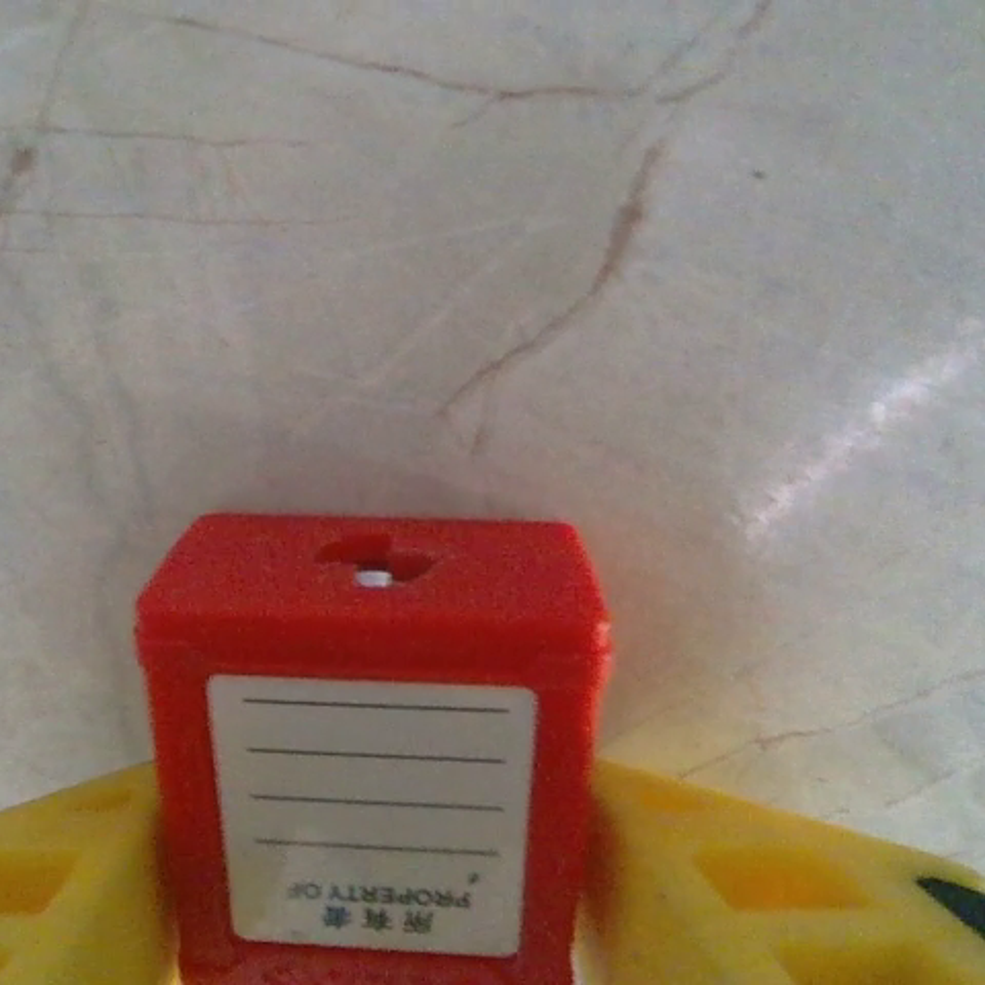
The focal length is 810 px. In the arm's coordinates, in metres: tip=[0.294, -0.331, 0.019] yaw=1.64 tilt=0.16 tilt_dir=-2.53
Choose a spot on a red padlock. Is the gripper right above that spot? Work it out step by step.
Red padlock: at (374, 688)
Where the gripper would land: (381, 800)
Gap right in the picture: about 0.001 m
Gap up in the picture: about 0.027 m
Picture right, in the arm's axes = (cos(yaw), sin(yaw)) = (cos(1.64), sin(1.64)) = (-0.069, 0.998)
Picture up, in the arm's axes = (-sin(yaw), cos(yaw)) = (-0.998, -0.069)
Move = gap right * picture right + gap up * picture up = 0.001 * (-0.069, 0.998) + 0.027 * (-0.998, -0.069) = (-0.027, -0.001) m
Target = tip + move = (0.294, -0.331) + (-0.027, -0.001) = (0.267, -0.332) m
Distance to move = sqrt((-0.027)^2 + (-0.001)^2) = 0.027 m
Lined up (within 0.02 m)? 0.027 >= 0.02, so no
